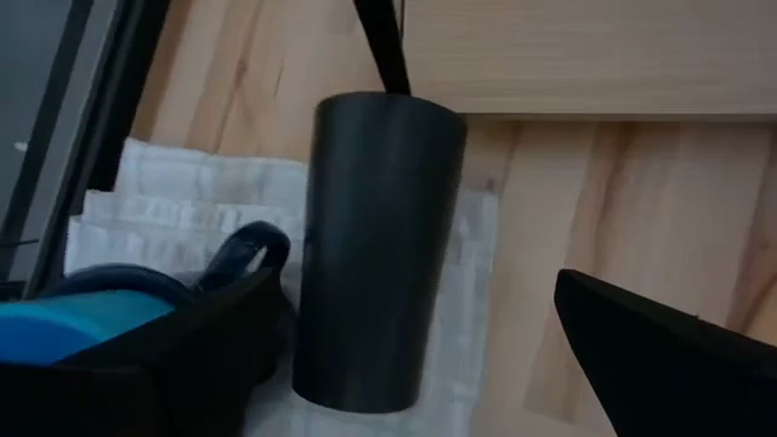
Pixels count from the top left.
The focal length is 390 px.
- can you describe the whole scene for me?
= a tapered black cup-like object is in the middle, over a folded white cloth on a wooden surface. there's something bright blue with a dark rim at the lower left, and a thin black strip shows at the top of the black object. dark gripper fingers poke in from the bottom corners.
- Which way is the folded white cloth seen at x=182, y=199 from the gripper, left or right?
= left
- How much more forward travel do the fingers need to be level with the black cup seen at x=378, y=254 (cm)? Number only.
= 6.1
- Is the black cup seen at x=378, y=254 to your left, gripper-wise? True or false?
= True
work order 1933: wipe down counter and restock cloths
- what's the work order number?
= the work order number is 1933.
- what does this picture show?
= a robot gripper's view of a plain black cup-shaped object on a white cloth, with a blue item off to the left and wood all around.
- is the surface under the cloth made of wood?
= yes, it looks like wood
